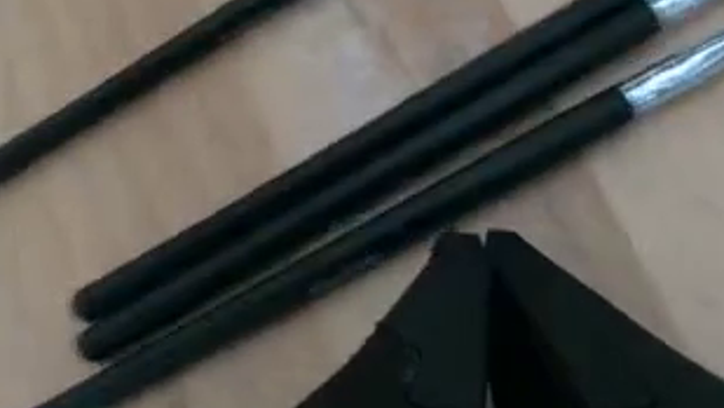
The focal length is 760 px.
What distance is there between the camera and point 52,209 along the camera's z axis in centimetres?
13.0

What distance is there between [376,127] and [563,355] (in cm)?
5.6

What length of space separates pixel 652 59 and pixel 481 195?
35mm

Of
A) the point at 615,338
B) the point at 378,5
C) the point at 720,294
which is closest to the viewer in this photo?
the point at 615,338

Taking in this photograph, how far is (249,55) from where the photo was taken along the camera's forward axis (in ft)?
0.435

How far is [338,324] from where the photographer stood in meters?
0.112

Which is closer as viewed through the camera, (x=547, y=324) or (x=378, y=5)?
(x=547, y=324)

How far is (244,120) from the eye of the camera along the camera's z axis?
0.420ft

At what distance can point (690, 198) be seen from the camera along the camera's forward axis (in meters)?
0.110

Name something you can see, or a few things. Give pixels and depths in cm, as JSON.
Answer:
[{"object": "thin black makeup brushes", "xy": [427, 118], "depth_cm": 11.6}]

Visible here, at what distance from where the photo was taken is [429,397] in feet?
0.204

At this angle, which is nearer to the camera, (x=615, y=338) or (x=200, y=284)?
(x=615, y=338)

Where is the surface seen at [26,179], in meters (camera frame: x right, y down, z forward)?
(-0.057, -0.005, 0.134)

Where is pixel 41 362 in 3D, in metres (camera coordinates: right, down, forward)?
(-0.048, 0.024, 0.120)

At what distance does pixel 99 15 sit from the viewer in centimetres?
14.3

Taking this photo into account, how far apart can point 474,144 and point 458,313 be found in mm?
45

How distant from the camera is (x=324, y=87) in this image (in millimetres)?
127

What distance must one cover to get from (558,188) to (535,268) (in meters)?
0.026
